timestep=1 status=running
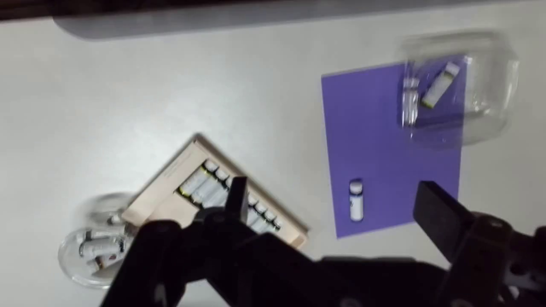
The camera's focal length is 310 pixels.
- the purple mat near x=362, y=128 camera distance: 0.555 m
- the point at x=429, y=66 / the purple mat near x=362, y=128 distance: 0.151 m
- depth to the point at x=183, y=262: 0.111 m
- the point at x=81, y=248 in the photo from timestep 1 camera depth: 0.503 m
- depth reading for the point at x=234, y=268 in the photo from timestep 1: 0.099 m
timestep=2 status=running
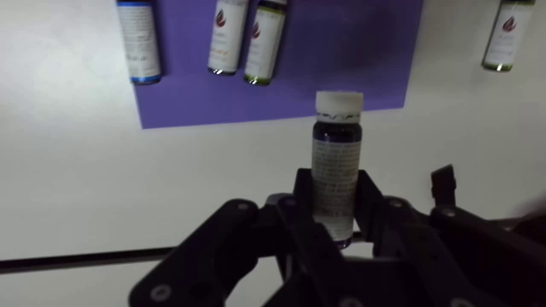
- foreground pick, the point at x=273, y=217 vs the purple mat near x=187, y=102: The point at x=273, y=217
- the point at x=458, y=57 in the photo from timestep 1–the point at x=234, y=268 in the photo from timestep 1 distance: 0.585 m
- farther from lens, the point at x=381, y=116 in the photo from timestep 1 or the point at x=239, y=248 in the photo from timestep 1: The point at x=381, y=116 in the photo from timestep 1
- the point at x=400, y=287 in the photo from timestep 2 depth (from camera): 0.086 m
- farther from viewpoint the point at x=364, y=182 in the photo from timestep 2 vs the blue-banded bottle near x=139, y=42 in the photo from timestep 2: The blue-banded bottle near x=139, y=42 in the photo from timestep 2
